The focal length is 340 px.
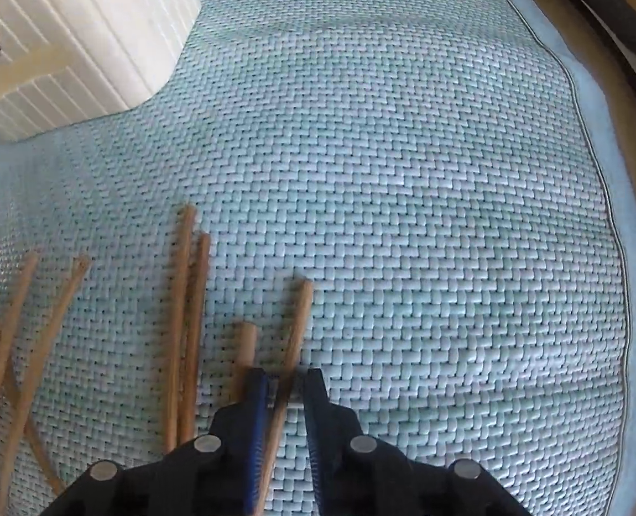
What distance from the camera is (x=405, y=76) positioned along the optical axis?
0.537ft

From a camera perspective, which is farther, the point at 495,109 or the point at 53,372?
the point at 495,109

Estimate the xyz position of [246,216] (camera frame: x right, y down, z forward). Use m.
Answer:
(-0.030, -0.018, 0.141)

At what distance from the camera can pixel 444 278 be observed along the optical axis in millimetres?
133

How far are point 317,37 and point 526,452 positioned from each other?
242mm

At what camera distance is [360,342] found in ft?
0.42

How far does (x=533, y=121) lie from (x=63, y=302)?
0.27 metres

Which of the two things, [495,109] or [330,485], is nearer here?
[330,485]

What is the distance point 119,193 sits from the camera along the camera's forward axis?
0.15m

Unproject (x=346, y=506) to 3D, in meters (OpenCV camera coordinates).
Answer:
(0.008, 0.055, 0.061)

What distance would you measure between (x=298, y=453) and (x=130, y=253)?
11.3 cm

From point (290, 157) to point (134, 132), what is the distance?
0.09m

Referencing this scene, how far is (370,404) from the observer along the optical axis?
0.393ft

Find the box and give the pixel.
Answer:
[79, 17]

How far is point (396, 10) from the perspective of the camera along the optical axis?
18.6 centimetres

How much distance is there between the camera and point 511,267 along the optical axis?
0.440ft

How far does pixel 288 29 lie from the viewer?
0.18 metres
